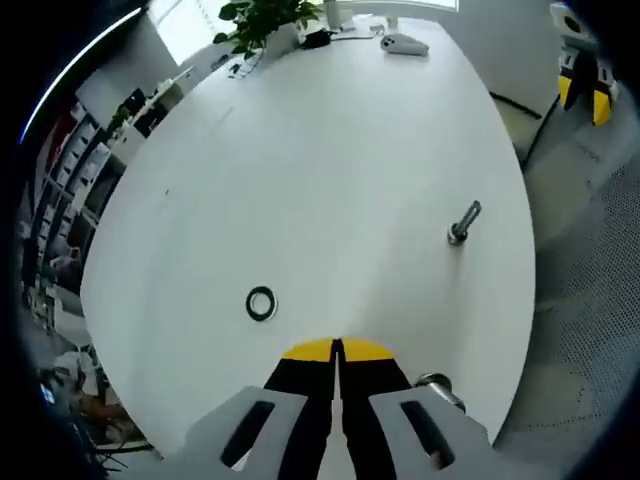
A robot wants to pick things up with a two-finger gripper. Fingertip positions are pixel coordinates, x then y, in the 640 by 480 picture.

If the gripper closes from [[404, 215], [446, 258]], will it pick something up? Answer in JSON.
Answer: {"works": false, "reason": "misses"}

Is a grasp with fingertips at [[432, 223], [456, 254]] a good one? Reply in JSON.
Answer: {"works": false, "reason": "misses"}

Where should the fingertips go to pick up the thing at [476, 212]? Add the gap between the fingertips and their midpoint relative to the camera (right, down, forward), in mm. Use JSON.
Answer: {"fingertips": [[444, 200], [485, 246]], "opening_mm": 56, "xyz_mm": [117, -18, 160]}

